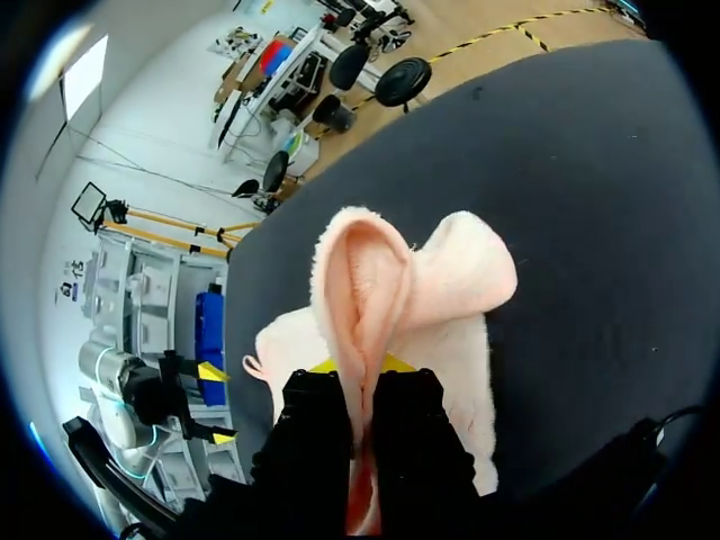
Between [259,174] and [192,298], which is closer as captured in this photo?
[192,298]

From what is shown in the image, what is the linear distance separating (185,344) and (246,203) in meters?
1.51

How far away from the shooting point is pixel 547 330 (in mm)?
111

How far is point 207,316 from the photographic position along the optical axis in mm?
1381

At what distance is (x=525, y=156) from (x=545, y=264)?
0.270 ft

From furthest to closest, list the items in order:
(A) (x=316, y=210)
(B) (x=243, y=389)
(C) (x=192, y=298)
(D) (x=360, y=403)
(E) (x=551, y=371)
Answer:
1. (C) (x=192, y=298)
2. (B) (x=243, y=389)
3. (A) (x=316, y=210)
4. (E) (x=551, y=371)
5. (D) (x=360, y=403)

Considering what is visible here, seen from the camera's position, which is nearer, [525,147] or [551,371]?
[551,371]

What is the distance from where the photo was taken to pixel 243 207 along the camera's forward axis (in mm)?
2133

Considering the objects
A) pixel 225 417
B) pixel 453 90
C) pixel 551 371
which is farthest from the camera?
pixel 225 417

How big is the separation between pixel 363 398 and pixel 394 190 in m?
0.19

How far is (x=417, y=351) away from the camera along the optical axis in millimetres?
155

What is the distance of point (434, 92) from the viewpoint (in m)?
1.12

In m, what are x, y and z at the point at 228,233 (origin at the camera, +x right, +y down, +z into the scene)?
(-1.315, -0.332, 1.994)

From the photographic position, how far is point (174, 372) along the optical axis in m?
0.22

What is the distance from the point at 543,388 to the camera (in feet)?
0.34

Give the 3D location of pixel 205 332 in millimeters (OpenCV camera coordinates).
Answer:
(-1129, 453, 1347)

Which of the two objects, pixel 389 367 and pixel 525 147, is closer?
pixel 389 367

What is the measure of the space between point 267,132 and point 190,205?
124.6 centimetres

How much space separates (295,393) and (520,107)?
246mm

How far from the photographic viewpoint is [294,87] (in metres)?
2.18

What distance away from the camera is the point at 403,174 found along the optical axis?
0.710 ft

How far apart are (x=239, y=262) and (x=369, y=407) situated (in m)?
0.57

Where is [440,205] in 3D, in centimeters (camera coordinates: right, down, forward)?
(6.1, -5.1, 18.3)
